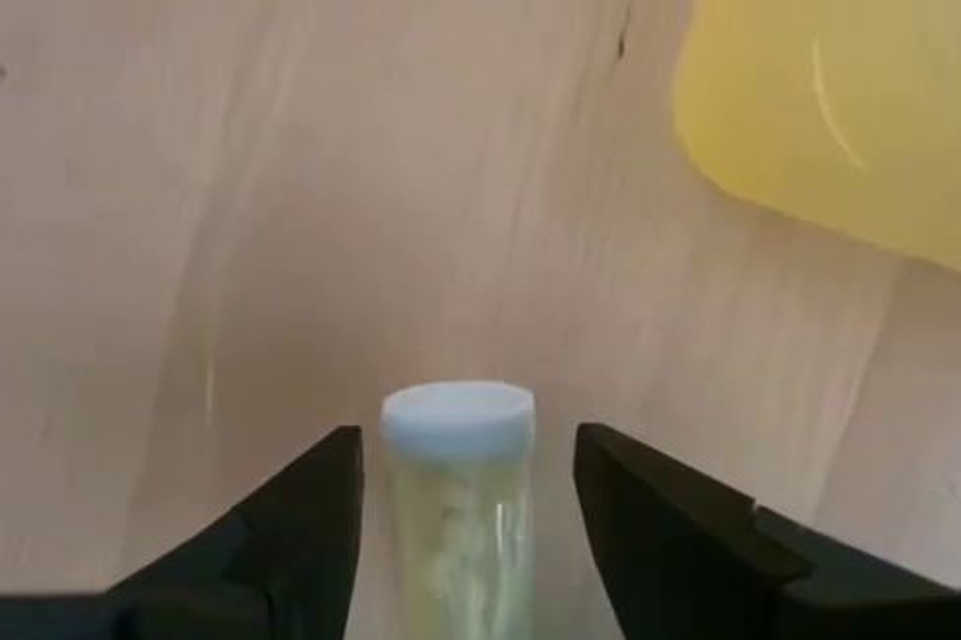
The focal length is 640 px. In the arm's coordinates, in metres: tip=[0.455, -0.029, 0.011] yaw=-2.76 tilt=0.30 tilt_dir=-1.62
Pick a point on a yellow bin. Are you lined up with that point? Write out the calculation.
Yellow bin: at (857, 101)
Where the gripper would land: (457, 447)
Error right in the picture ≈ 0.082 m
Error up in the picture ≈ 0.068 m
Picture right, in the arm's axes = (cos(yaw), sin(yaw)) = (cos(-2.76), sin(-2.76)) = (-0.928, -0.372)
Picture up, in the arm's axes = (-sin(yaw), cos(yaw)) = (0.372, -0.928)
Move = error right × picture right + error up × picture up = 0.082 × (-0.928, -0.372) + 0.068 × (0.372, -0.928) = (-0.051, -0.094) m
New position = tip + move = (0.455, -0.029) + (-0.051, -0.094) = (0.404, -0.123) m
Length of the move = √((-0.051)² + (-0.094)²) = 0.107 m
Lined up (within 0.02 m)? 0.107 ≥ 0.02, so no
